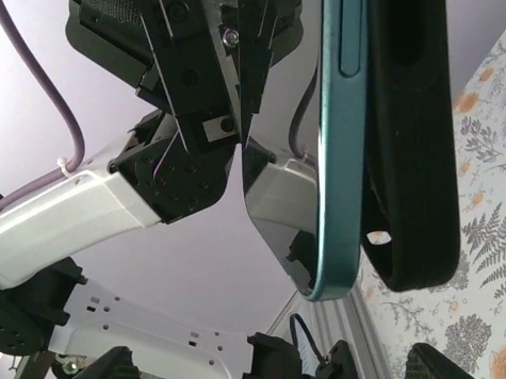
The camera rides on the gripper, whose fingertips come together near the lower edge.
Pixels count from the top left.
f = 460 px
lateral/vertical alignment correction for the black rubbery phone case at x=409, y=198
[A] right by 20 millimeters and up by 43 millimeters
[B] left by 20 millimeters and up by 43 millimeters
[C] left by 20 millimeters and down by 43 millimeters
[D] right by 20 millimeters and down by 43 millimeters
[A] right by 20 millimeters and up by 43 millimeters
